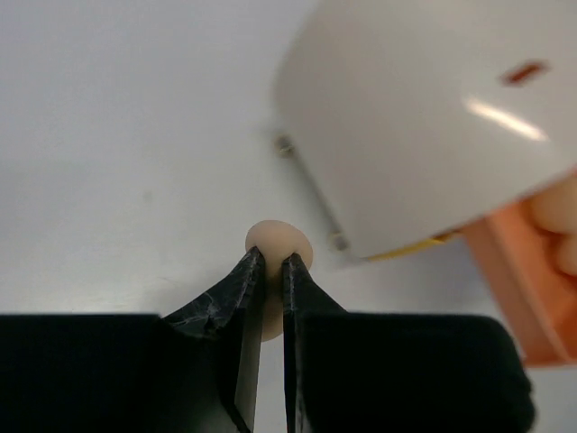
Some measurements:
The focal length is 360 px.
(1) Measure the spot at pixel (275, 148) to the spot at pixel (77, 101), straight line. I need it in centimetres. No need to be exact.
Solution: 20 cm
(2) How far is the spot at pixel (343, 331) from where the picture was taken in centimetres? No need to be exact.
Solution: 3 cm
(3) Is the spot at pixel (77, 101) farther from the camera than the spot at pixel (462, 215), or is it the other way around?
Solution: the spot at pixel (77, 101)
(4) Work out which of the spot at pixel (275, 148) and the spot at pixel (365, 257) is closer to the camera.
Solution: the spot at pixel (365, 257)
